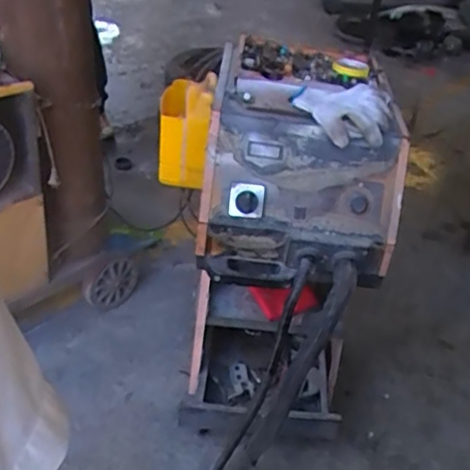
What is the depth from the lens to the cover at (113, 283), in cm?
172.8
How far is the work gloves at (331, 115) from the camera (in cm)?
108.1
